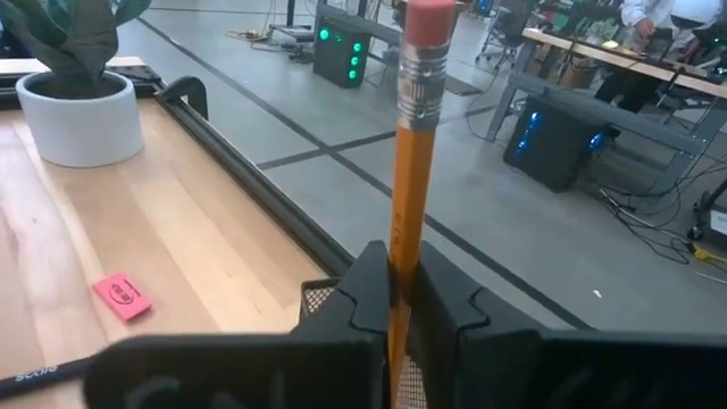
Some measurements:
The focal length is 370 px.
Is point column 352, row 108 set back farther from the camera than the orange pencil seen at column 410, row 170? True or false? true
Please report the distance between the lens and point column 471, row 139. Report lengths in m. 2.90 m
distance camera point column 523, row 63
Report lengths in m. 2.69 m
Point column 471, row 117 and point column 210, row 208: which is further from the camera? point column 471, row 117
